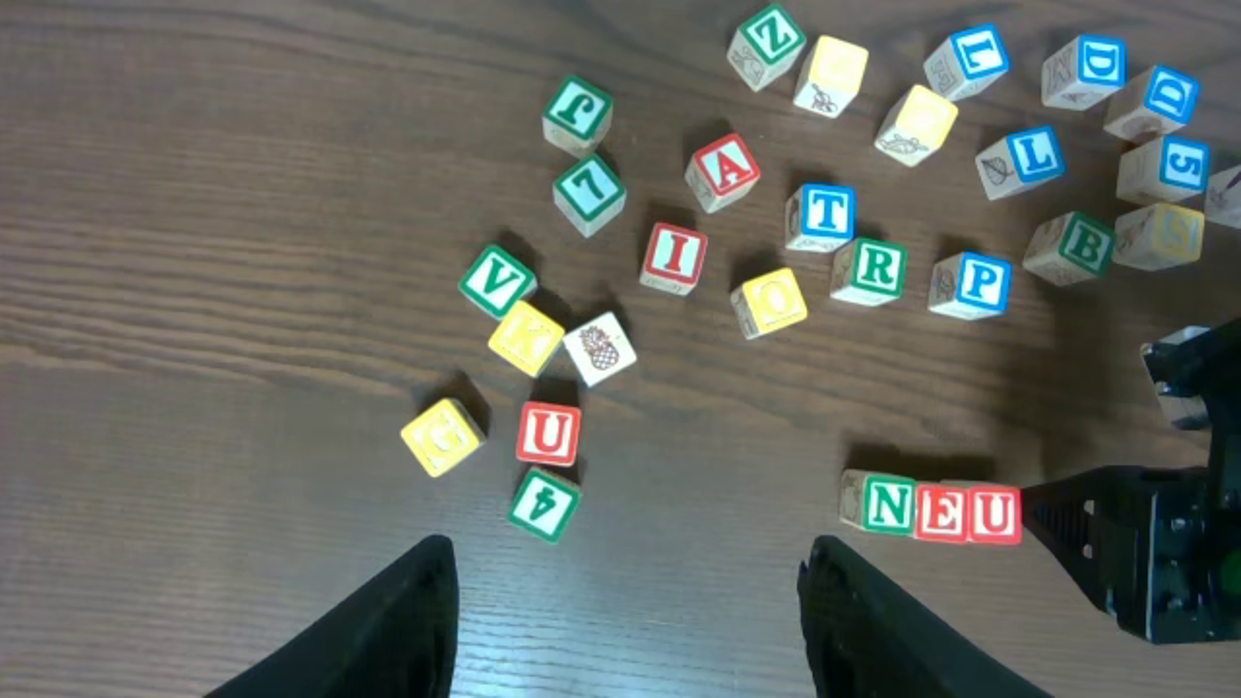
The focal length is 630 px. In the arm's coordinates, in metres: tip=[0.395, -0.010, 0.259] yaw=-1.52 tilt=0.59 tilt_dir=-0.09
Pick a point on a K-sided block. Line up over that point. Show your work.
K-sided block: pixel (972, 278)
Spot straight below the gripper: (578, 467)
Error right in the picture ≈ 0.220 m
Error up in the picture ≈ 0.108 m
Picture right, in the arm's axes = (cos(yaw), sin(yaw)) = (cos(-1.52), sin(-1.52)) = (0.051, -0.999)
Picture up, in the arm's axes = (-sin(yaw), cos(yaw)) = (0.999, 0.051)
Move = error right × picture right + error up × picture up = 0.220 × (0.051, -0.999) + 0.108 × (0.999, 0.051) = (0.119, -0.214) m
Target = tip + move = (0.395, -0.010) + (0.119, -0.214) = (0.514, -0.224) m
Distance to move = √(0.119² + (-0.214)²) = 0.245 m
Lined up before moving (within 0.02 m)? 0.245 ≥ 0.02, so no
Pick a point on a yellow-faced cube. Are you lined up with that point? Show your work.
Yellow-faced cube: pixel (528, 336)
Spot straight below the gripper: (578, 467)
Error right in the picture ≈ -0.028 m
Error up in the picture ≈ 0.069 m
Picture right, in the arm's axes = (cos(yaw), sin(yaw)) = (cos(-1.52), sin(-1.52)) = (0.051, -0.999)
Picture up, in the arm's axes = (-sin(yaw), cos(yaw)) = (0.999, 0.051)
Move = error right × picture right + error up × picture up = -0.028 × (0.051, -0.999) + 0.069 × (0.999, 0.051) = (0.068, 0.031) m
Target = tip + move = (0.395, -0.010) + (0.068, 0.031) = (0.463, 0.021) m
Distance to move = √(0.068² + 0.031²) = 0.075 m
Lined up (within 0.02 m)? 0.075 ≥ 0.02, so no
